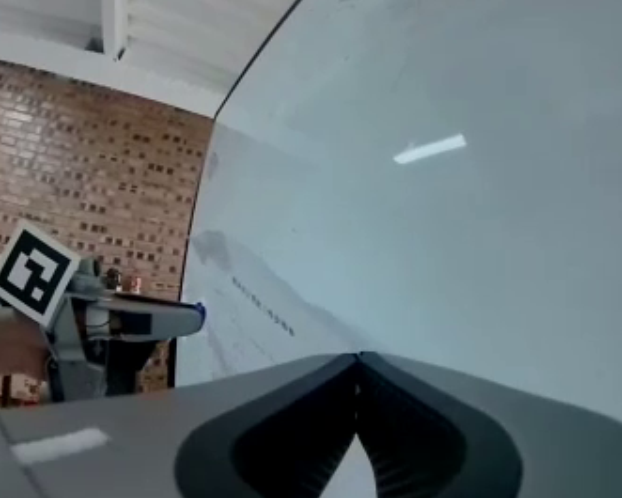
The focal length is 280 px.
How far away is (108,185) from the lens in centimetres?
161.7

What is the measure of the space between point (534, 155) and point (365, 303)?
114 millimetres

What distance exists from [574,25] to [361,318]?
0.596 ft

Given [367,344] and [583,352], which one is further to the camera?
[367,344]

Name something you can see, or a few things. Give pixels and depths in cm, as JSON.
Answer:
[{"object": "sheet", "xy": [258, 307], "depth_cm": 28.4}]

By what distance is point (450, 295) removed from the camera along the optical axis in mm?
114

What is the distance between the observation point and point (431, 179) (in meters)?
0.129

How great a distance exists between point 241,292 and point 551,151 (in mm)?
315

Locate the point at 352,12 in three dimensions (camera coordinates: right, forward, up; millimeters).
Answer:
(33, 220, 230)

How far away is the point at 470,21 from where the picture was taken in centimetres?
11.1

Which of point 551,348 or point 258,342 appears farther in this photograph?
point 258,342

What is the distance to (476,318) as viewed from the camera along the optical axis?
102 millimetres

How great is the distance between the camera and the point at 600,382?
6.0 centimetres

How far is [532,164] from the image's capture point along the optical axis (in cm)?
8.6

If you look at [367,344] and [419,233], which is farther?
[367,344]

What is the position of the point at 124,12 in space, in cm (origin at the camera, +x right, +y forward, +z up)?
(-126.1, 132.6, 144.7)

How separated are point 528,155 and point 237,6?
189.7 cm

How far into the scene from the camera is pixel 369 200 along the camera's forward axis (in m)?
0.166
